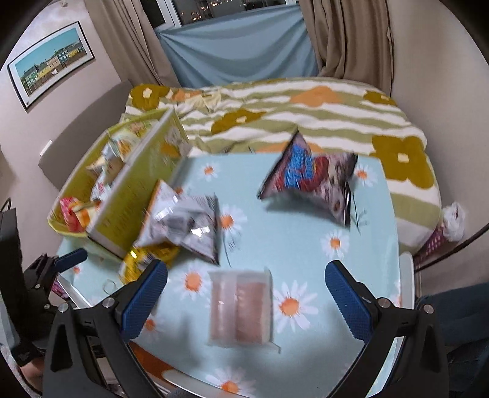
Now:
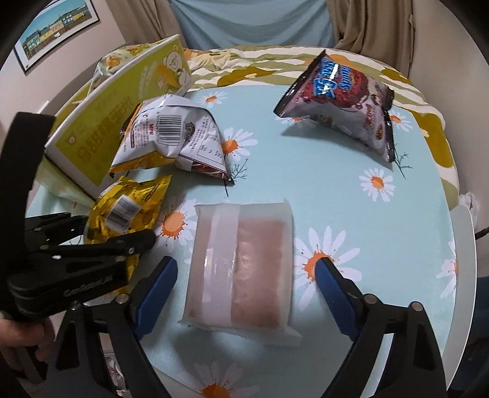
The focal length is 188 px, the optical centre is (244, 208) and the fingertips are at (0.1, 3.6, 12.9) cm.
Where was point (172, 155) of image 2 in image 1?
[178, 244]
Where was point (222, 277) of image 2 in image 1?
[229, 316]
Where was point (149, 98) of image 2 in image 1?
[159, 180]
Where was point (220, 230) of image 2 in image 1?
[226, 290]
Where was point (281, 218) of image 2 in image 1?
[262, 281]
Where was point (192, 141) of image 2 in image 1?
[192, 234]
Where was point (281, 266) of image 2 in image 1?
[263, 309]
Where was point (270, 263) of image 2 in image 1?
[256, 307]
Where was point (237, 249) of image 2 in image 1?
[237, 300]
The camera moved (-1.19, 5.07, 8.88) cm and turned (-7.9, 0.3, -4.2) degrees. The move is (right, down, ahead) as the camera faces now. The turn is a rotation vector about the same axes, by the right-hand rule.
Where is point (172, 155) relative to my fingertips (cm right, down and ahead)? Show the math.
In image 1: (178, 244)
Lens distortion: too large to triangulate
Estimated depth ≈ 15.6 cm
Right of the camera ≈ -6.5 cm
Down from the camera ≈ -4.8 cm
From the fingertips = (right, down, depth) - fingertips = (-6.5, -4.8, 15.6) - (0.1, 3.6, 12.9) = (-6.6, -8.4, 2.7) cm
Between the fingers? no
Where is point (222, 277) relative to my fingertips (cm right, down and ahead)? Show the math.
In image 1: (229, 316)
Lens distortion: too large to triangulate
Estimated depth ≈ 11.0 cm
Right of the camera ≈ -1.3 cm
Down from the camera ≈ 4.3 cm
From the fingertips = (right, down, depth) - fingertips = (-1.3, 4.3, 11.0) - (0.1, 3.6, 12.9) = (-1.4, 0.7, -1.9) cm
Between the fingers? yes
